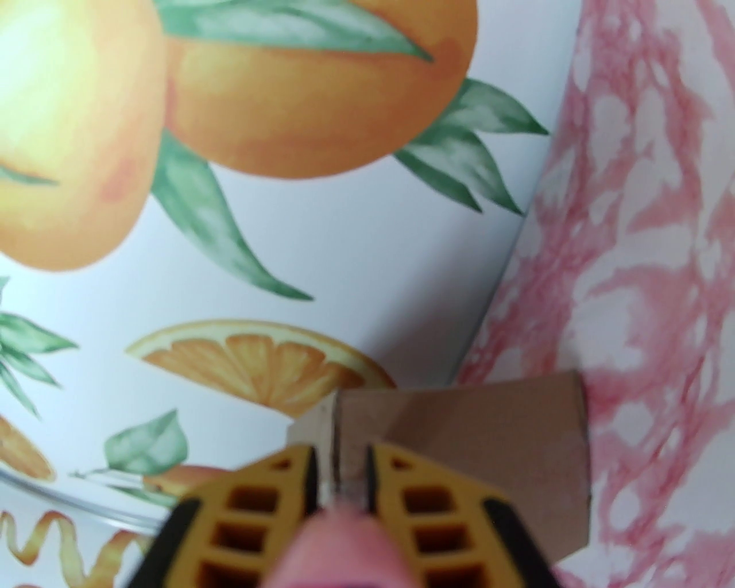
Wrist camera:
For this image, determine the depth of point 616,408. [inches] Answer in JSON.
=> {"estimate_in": 6.9}
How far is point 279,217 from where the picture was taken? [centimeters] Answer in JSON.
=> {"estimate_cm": 30.3}
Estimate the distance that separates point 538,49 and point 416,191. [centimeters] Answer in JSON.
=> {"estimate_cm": 17.1}
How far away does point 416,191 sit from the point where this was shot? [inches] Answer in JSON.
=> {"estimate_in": 12.0}
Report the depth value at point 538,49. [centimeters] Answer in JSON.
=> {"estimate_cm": 24.2}
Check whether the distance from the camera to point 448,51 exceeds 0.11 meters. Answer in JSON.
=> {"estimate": true}
